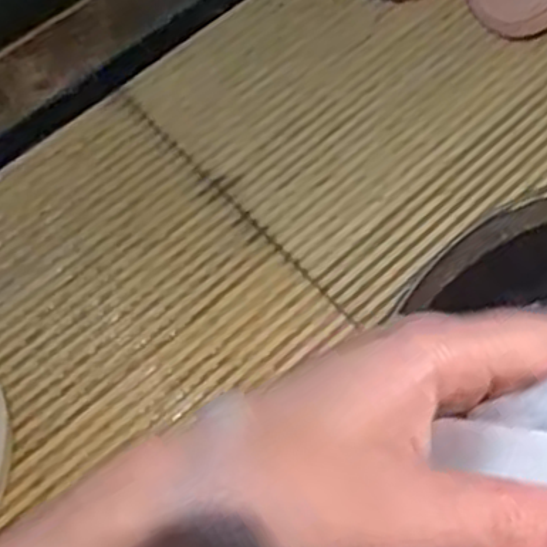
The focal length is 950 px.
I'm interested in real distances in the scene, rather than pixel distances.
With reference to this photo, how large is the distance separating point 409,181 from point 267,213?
10.1 centimetres

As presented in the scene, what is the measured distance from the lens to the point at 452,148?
26.36 inches

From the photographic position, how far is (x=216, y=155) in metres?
0.67

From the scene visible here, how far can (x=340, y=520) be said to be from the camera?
0.24m

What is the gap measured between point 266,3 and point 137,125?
137 mm

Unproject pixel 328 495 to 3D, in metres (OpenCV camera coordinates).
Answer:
(0.014, 0.055, 0.242)

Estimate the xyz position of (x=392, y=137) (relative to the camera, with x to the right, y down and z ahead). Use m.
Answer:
(0.085, -0.097, 0.669)

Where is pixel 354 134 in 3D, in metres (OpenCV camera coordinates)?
(0.057, -0.099, 0.669)

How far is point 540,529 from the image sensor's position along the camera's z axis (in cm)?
23.6

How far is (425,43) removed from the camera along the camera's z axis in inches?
27.19

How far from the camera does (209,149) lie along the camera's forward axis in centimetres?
67.6

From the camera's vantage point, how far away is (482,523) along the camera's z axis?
237mm

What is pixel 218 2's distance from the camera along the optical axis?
2.432 ft

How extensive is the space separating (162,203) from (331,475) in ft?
1.44

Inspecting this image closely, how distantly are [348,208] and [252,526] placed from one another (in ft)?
1.39

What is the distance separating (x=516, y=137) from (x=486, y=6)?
10.5 centimetres

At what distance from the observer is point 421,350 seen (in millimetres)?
256
